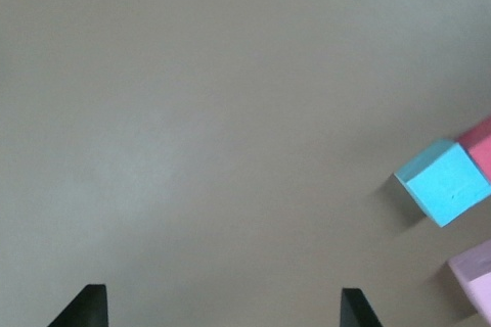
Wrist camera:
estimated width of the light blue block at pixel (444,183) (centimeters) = 6.6
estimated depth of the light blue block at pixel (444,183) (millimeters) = 384
